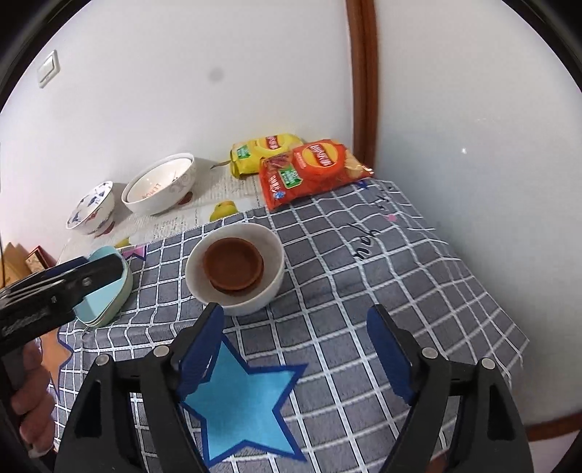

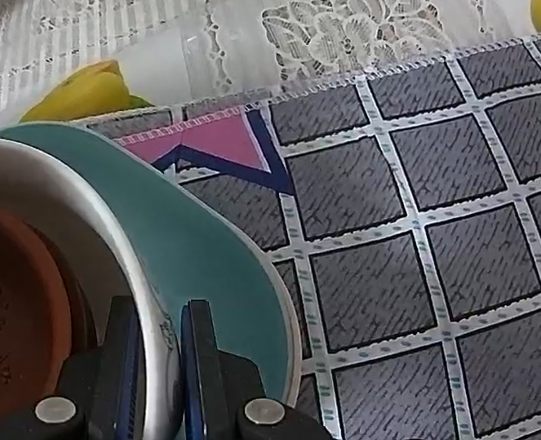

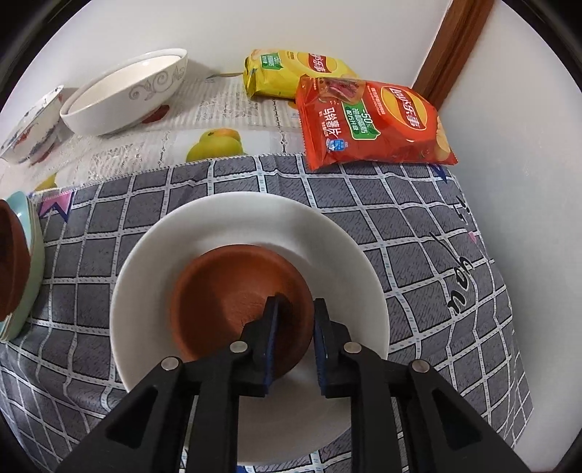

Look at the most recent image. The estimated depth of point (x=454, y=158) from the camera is 217 millimetres.
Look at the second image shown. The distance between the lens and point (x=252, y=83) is 202 millimetres.
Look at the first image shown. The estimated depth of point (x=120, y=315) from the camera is 273 millimetres.
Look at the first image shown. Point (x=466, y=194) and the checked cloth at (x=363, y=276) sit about 260 millimetres from each other.
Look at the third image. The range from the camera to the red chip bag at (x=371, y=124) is 176 millimetres.
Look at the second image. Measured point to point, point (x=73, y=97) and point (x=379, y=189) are 137 millimetres apart.
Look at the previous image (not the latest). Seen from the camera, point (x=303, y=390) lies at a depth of 154 millimetres.
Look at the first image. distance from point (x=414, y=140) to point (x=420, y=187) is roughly 109 millimetres
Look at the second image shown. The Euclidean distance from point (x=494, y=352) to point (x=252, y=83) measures 138 millimetres.
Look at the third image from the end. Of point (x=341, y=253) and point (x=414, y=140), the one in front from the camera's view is point (x=341, y=253).
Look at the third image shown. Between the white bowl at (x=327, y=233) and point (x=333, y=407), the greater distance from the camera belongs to the white bowl at (x=327, y=233).
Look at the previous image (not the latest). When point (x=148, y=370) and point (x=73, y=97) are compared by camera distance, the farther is point (x=73, y=97).
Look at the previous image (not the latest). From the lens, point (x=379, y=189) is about 178 millimetres away.
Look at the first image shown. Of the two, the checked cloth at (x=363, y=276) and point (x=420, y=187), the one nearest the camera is the checked cloth at (x=363, y=276).
